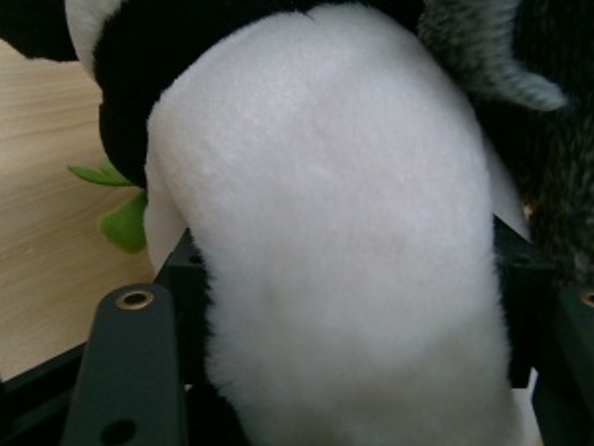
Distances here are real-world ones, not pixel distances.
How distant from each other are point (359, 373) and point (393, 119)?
46 mm

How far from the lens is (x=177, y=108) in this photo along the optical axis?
3.26 inches

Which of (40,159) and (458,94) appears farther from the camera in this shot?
(40,159)

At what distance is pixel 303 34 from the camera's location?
0.085m

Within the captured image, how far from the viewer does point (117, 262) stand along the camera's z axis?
0.689ft

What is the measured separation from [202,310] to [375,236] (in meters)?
0.034

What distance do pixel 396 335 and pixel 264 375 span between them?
25 mm

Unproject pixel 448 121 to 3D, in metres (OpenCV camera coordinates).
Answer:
(0.029, -0.019, 0.083)

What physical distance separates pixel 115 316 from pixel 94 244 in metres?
0.159

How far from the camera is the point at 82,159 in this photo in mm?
242

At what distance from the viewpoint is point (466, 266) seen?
76mm

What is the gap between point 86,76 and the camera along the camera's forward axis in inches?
11.37

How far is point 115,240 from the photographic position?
0.707 ft

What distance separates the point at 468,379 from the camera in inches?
2.94

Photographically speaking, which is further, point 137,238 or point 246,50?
point 137,238

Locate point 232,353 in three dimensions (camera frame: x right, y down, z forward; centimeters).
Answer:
(-1.2, 2.4, 8.0)

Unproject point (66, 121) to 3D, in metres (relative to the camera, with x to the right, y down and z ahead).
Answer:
(-0.138, -0.060, 0.255)

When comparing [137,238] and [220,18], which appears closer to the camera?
[220,18]

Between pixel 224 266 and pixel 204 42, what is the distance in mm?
49

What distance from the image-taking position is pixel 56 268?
0.196 m

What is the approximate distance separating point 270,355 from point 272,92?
0.160 ft
